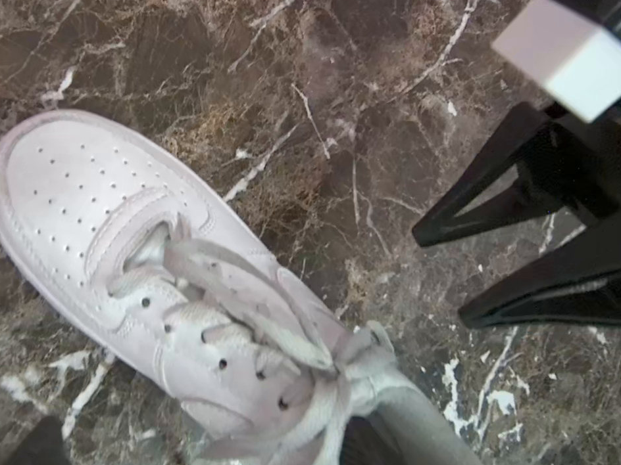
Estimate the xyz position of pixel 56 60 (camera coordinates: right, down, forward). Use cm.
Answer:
(-14.6, -9.3, 22.5)

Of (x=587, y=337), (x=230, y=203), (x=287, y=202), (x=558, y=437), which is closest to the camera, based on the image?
(x=230, y=203)

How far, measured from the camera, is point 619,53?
0.156 metres

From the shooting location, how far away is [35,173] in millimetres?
168

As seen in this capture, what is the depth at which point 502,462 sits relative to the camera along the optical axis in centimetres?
37.8

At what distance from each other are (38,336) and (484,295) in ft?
0.713

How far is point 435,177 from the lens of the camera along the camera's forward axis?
0.374 meters

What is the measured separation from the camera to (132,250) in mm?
175

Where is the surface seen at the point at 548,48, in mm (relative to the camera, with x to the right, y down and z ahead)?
(72, -56, 159)

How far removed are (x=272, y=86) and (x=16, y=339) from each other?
8.46 inches

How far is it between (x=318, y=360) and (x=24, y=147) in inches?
5.84

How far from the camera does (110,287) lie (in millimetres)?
168

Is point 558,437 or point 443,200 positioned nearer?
point 443,200

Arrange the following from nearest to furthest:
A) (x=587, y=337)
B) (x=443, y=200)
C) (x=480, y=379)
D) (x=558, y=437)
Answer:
1. (x=443, y=200)
2. (x=480, y=379)
3. (x=558, y=437)
4. (x=587, y=337)

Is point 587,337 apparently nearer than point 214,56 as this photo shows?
No

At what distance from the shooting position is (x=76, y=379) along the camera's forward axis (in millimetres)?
220

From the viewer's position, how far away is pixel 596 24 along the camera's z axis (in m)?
0.150

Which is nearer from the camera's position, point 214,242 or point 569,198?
point 214,242

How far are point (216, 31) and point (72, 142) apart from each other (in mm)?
143

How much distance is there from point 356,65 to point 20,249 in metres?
0.265

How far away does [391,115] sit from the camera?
357 millimetres

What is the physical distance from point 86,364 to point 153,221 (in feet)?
0.318

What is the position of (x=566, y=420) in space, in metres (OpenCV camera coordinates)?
(0.189, 0.134, 0.419)
